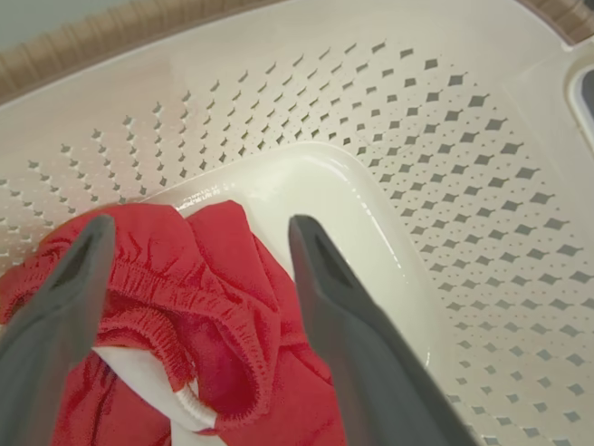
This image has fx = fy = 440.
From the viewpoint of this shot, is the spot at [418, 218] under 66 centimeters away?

yes

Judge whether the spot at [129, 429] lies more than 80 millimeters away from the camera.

yes

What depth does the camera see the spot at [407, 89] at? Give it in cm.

22.3 centimeters

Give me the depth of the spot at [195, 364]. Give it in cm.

19.7 centimeters

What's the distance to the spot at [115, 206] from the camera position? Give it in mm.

210 millimeters

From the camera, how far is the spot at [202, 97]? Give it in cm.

17.5 centimeters

